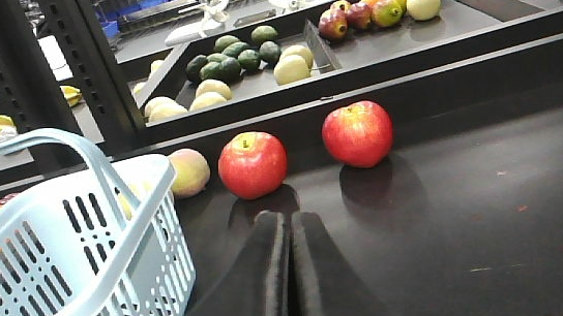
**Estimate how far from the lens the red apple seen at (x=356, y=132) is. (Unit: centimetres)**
68.2 centimetres.

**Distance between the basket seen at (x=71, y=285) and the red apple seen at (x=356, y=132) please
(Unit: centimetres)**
39.6 centimetres.

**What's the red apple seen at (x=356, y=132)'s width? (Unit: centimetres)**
9.4 centimetres.

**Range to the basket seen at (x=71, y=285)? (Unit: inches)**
24.0 inches.

